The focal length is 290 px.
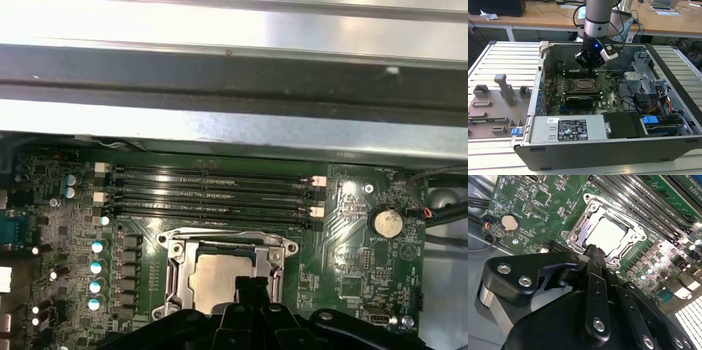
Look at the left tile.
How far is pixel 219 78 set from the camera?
0.060m

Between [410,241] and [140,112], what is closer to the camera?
[140,112]

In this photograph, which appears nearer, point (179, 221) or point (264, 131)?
point (264, 131)

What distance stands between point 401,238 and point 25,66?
23.2 centimetres

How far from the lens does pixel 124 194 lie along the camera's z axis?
0.209 metres

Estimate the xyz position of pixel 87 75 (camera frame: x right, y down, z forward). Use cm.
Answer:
(-3.1, -2.2, 6.1)

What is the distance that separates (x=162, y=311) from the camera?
0.209m

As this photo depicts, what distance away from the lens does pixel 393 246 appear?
209 millimetres

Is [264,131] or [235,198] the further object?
[235,198]

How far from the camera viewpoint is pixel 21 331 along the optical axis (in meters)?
0.207

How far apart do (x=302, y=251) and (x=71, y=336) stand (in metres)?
0.182

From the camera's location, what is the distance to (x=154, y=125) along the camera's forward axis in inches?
2.45

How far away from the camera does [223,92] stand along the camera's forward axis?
0.200 feet

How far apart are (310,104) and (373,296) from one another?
0.653 feet

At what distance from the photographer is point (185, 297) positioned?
0.672 feet

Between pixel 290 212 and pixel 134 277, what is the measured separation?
0.123 meters

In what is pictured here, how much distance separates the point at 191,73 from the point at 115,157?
170 mm

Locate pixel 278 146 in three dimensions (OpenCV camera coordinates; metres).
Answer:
(0.010, -0.007, 0.062)

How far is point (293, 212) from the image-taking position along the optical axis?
207 mm

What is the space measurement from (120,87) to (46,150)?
7.18 inches

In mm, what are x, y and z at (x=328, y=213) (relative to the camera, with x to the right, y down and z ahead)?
(69, 26, 209)
